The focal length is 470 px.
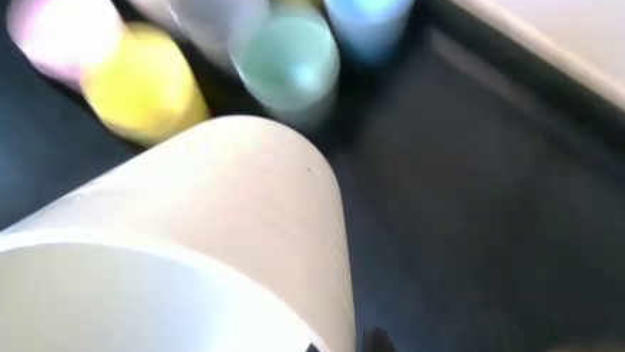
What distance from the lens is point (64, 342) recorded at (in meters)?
0.09

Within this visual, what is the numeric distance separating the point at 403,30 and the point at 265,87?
136 millimetres

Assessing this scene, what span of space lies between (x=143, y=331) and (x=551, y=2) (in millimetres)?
365

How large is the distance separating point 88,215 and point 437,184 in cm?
36.4

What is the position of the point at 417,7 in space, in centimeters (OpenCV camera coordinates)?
(9.6, -15.2, 41.7)

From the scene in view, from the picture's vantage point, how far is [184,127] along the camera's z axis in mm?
363

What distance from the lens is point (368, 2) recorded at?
37.0 cm

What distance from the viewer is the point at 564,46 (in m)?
0.36

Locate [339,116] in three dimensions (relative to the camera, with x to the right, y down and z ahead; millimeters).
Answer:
(26, -55, 428)

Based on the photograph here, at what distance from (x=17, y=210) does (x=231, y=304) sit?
398mm

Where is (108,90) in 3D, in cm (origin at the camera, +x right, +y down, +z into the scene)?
(-14.9, -6.3, 35.7)

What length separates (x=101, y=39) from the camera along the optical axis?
1.261ft

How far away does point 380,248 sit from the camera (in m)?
0.39

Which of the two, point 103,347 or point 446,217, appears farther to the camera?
point 446,217

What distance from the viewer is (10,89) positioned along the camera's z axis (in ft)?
1.57

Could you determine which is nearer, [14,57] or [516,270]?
[516,270]

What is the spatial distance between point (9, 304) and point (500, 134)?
1.296 feet

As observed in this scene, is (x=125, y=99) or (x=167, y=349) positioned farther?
(x=125, y=99)

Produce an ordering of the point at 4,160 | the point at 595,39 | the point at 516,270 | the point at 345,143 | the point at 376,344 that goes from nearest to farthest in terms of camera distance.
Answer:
the point at 376,344, the point at 595,39, the point at 516,270, the point at 345,143, the point at 4,160

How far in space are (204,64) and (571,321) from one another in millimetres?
378

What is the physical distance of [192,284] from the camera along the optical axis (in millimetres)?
119

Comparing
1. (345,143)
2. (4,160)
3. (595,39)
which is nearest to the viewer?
(595,39)

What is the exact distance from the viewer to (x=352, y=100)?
1.416 ft
